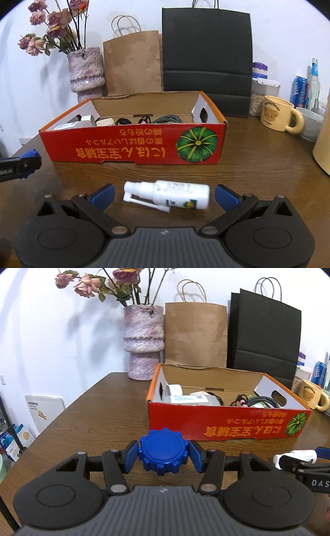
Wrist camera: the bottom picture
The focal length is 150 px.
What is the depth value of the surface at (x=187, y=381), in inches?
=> Its depth is about 17.0 inches.
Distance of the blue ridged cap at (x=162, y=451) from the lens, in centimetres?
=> Roughly 14.0 centimetres from the viewpoint.
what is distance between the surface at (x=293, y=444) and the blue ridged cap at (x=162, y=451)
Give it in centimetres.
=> roughly 27.9 centimetres
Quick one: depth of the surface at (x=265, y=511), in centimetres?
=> It's 3.8 centimetres away.
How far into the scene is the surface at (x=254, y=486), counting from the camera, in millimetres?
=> The depth is 54 millimetres.
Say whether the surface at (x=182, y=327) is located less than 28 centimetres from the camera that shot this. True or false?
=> False
